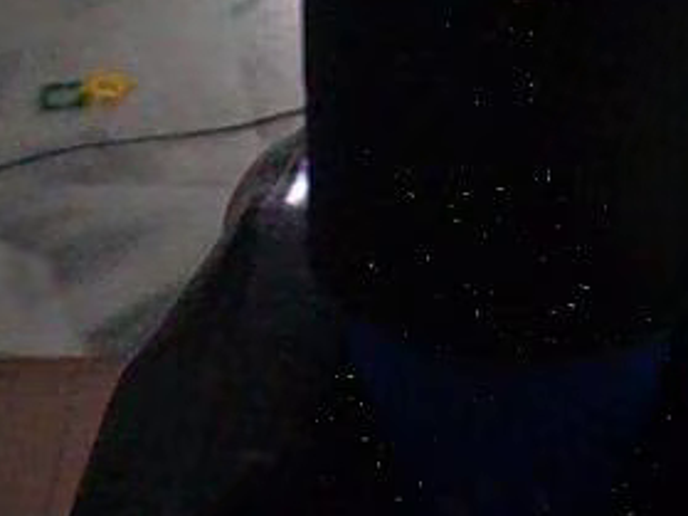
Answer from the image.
The surface at x=528, y=512 lies at roughly 68 mm from the camera.
Comparing the surface at x=233, y=359 with the surface at x=77, y=304, the object at greater depth is the surface at x=77, y=304.
The blue handle at x=511, y=485 sits 66 mm from the camera.
